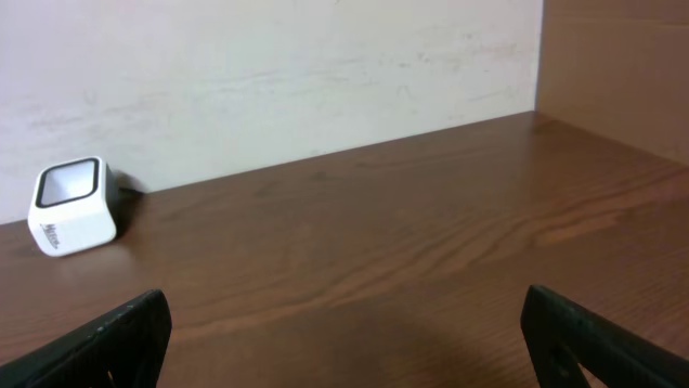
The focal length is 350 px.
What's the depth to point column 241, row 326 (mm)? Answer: 312 millimeters
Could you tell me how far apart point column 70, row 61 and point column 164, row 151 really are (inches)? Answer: 6.5 inches
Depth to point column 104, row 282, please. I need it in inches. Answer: 15.5 inches
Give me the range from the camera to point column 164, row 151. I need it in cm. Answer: 55.4 centimeters
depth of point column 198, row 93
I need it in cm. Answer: 52.8 centimeters
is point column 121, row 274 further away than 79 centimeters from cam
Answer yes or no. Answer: no
